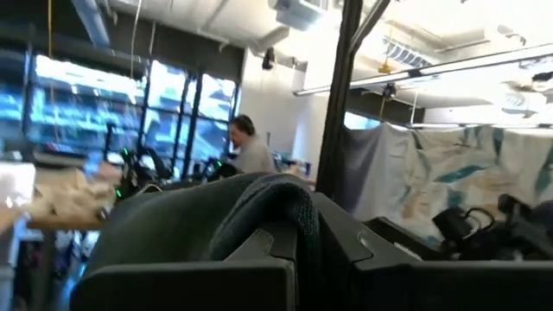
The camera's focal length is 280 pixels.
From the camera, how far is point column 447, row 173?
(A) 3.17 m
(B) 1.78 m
(B) 1.78 m
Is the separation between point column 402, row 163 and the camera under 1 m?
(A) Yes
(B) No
(B) No
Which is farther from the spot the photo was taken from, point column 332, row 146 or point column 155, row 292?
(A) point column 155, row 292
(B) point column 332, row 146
(B) point column 332, row 146
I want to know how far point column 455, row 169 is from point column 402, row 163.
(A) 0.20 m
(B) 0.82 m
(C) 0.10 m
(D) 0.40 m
(D) 0.40 m
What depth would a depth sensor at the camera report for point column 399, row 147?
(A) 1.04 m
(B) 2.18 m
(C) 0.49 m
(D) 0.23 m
(B) 2.18 m
